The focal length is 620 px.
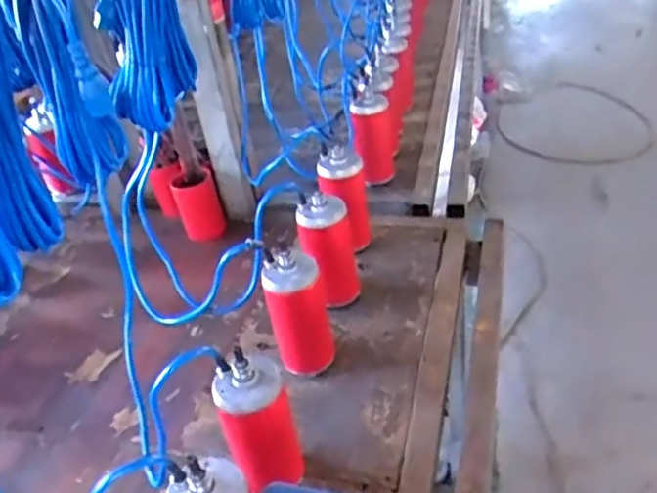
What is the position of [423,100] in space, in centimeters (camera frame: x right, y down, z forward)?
(24.5, -37.6, 159.1)

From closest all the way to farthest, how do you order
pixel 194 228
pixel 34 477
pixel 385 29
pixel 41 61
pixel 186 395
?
pixel 41 61 < pixel 34 477 < pixel 186 395 < pixel 194 228 < pixel 385 29

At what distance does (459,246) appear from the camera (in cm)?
108.4

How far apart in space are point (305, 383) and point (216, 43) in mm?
566

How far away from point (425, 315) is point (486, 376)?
5.55 inches

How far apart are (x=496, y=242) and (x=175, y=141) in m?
0.594

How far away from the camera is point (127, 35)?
2.451ft

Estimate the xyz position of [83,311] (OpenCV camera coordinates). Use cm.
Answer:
(-42.0, 11.2, 106.2)

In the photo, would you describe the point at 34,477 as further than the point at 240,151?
No

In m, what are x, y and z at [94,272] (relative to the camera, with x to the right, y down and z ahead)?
(-0.434, 0.048, 1.147)

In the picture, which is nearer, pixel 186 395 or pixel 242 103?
pixel 186 395

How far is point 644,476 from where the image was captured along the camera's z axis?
1.498 m

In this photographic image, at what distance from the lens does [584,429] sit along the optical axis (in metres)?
1.616

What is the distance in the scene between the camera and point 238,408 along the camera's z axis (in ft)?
2.071

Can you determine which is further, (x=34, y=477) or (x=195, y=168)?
(x=195, y=168)

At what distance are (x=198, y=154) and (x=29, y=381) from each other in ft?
1.547

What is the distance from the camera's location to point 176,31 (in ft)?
2.712

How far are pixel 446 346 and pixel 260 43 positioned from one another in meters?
0.645

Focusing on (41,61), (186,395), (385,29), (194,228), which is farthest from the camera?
(385,29)

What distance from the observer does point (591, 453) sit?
1558 millimetres

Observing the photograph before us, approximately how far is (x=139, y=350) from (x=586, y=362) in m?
1.479

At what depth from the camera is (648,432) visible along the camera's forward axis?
1.567 metres

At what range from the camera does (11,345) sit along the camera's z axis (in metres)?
0.986
